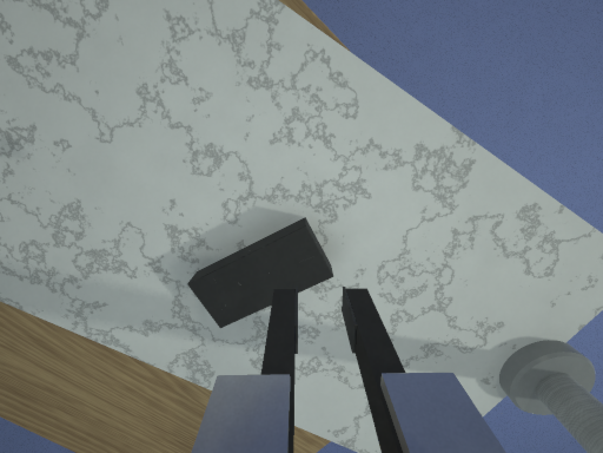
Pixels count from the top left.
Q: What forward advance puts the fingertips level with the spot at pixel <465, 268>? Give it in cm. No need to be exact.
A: roughly 13 centimeters
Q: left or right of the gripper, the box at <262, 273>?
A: left
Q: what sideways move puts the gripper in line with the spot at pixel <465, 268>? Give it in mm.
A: 158 millimeters right
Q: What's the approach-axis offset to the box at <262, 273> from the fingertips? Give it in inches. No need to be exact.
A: roughly 4 inches
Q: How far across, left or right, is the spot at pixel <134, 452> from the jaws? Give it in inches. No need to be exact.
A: 9 inches left
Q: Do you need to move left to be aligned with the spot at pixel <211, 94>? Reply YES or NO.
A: YES
